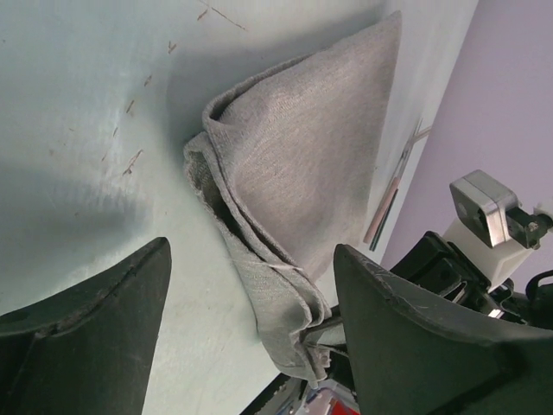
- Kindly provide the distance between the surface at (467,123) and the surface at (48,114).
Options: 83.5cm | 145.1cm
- 83.5cm
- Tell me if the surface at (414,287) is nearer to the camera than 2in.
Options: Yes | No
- No
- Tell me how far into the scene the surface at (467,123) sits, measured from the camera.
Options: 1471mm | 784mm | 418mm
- 784mm
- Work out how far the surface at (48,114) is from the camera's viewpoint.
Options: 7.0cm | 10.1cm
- 10.1cm
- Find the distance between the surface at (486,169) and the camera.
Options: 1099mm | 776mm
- 776mm
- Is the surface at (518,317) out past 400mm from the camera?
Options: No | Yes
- No
